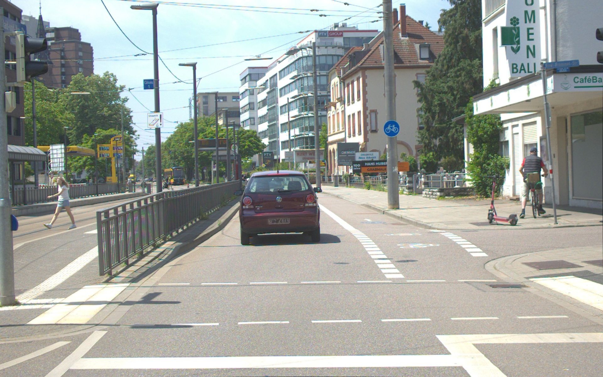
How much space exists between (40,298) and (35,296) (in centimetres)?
10

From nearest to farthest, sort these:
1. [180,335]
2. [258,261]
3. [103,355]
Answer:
[103,355] < [180,335] < [258,261]

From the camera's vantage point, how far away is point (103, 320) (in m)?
11.1

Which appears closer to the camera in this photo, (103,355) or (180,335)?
(103,355)

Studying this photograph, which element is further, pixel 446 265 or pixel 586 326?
pixel 446 265

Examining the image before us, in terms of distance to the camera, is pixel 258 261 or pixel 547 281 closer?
pixel 547 281

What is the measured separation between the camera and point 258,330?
1028cm

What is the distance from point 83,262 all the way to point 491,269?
6.50m

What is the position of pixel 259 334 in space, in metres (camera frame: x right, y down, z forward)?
(-0.38, 1.39, 10.02)

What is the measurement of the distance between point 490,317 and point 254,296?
10.5 feet

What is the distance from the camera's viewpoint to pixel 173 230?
20.8m

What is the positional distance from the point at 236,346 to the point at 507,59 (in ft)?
114

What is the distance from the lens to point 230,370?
328 inches

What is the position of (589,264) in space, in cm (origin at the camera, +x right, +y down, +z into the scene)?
(433, 119, 1604)

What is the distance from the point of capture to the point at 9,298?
532 inches

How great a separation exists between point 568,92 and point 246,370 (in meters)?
18.6

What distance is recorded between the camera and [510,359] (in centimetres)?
870

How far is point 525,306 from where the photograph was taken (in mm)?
11984

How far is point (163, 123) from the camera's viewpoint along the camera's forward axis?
2143 centimetres

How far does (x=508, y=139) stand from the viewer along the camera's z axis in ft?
138

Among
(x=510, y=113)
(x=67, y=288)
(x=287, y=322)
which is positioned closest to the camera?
(x=287, y=322)

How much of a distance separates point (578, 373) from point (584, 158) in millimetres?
24644

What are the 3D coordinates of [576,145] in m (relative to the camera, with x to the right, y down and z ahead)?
(8.57, -1.21, 33.31)
